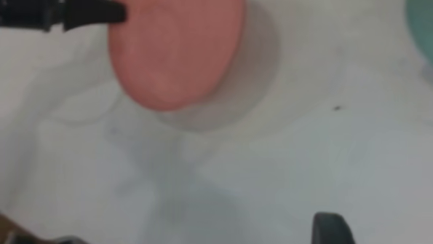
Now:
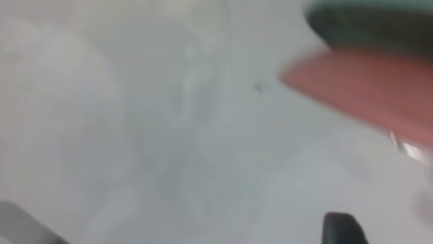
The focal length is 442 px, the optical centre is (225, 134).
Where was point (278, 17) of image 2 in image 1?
[352, 57]
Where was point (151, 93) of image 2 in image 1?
[233, 122]
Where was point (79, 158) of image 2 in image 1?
[154, 184]
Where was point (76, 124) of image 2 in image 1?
[154, 154]
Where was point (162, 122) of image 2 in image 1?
[243, 144]
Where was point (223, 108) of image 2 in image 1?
[303, 127]
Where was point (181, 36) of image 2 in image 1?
[264, 76]
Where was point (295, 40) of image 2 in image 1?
[369, 71]
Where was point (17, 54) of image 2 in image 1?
[102, 103]
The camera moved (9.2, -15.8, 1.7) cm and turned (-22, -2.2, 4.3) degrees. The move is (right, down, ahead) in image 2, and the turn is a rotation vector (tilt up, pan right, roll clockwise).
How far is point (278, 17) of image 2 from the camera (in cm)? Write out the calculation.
Match in image 1: (352, 57)
Lens distortion: small
With the camera's turn undone = (352, 57) rotated by (22, 2.2, -4.3) degrees = (379, -156)
Parallax in y = -156 - 17 = -173 px
Pixels from centre = -156 - 134 = -290 px
Depth = (focal length · move down - pixels from centre · move ahead) / parallax = (442 · (-15.8) - (-290) · 1.7) / (-173) = (-6983.6 - (-493)) / (-173) = -6490.6 / (-173) = 37.5 cm
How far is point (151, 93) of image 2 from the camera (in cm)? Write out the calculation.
Match in image 1: (233, 122)
Lens distortion: small
With the camera's turn undone = (233, 122) rotated by (22, 2.2, -4.3) degrees = (244, -60)
Parallax in y = -60 - 93 = -153 px
Pixels from centre = -60 - 134 = -194 px
Depth = (focal length · move down - pixels from centre · move ahead) / parallax = (442 · (-15.8) - (-194) · 1.7) / (-153) = (-6983.6 - (-329.8)) / (-153) = -6653.8 / (-153) = 43.5 cm
